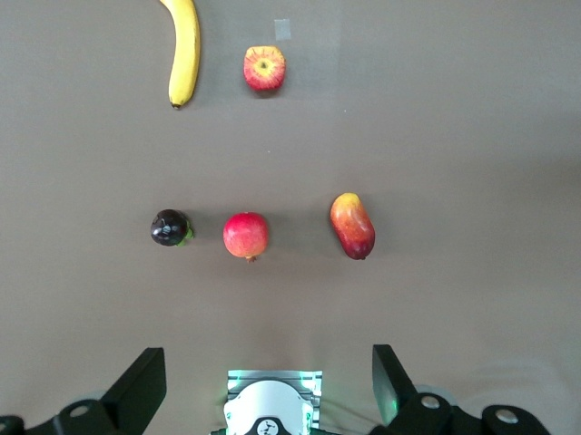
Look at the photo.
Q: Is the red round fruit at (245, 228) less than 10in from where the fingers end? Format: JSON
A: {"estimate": false}
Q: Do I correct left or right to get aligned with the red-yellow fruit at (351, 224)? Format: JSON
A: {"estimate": "right"}
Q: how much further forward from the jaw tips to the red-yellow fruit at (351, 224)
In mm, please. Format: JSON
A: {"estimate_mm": 436}
